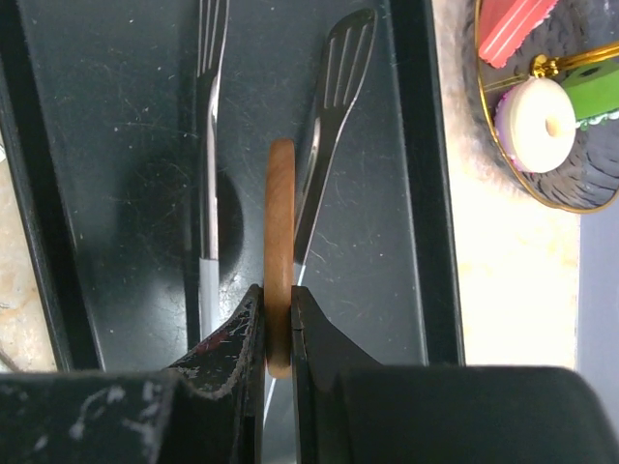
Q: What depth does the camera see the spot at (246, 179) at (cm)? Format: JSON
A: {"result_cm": 23.8}
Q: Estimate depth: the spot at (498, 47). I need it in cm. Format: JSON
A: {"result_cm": 30.8}
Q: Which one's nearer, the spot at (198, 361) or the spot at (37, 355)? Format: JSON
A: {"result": "spot at (198, 361)"}
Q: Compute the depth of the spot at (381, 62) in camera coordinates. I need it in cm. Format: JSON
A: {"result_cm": 27.8}
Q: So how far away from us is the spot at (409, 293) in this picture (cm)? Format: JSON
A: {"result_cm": 30.1}
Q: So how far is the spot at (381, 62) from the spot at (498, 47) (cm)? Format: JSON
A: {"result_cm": 9.7}
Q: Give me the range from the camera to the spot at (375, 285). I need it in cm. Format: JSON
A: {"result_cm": 28.6}
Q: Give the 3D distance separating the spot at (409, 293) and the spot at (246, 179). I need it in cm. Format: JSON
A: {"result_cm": 14.5}
